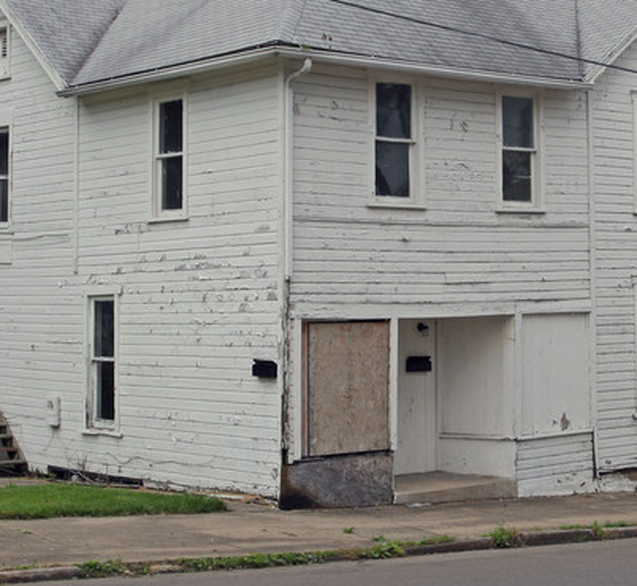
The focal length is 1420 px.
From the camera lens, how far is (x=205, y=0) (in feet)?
69.0

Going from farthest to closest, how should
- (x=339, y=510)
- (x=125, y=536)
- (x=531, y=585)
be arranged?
1. (x=339, y=510)
2. (x=125, y=536)
3. (x=531, y=585)

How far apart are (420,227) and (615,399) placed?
4.69 m

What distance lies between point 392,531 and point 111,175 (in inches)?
296

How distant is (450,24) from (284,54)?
3.69 m

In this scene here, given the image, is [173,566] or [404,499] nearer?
[173,566]

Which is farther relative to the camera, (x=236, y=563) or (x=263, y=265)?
(x=263, y=265)

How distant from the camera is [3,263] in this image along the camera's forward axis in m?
22.7

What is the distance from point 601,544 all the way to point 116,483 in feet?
24.9

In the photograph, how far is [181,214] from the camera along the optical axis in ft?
62.7

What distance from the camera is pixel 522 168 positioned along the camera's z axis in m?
20.3

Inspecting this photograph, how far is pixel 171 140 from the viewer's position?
19.6m

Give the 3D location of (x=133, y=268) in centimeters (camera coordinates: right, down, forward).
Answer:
(-260, -35, 2002)

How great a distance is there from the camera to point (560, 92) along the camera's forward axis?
2049 centimetres

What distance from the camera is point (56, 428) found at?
70.6 feet

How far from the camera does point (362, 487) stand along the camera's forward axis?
18124 mm

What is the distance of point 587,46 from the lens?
21277mm

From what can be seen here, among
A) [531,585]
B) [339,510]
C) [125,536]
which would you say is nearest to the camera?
[531,585]

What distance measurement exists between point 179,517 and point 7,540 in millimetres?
2805

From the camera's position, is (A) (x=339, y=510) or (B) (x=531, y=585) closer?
(B) (x=531, y=585)

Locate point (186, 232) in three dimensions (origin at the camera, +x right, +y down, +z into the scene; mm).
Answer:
(-1784, -826, 19113)

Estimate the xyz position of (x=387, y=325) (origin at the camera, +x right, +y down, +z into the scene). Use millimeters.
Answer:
(902, 421, 18560)

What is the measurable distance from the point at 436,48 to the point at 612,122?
3693mm
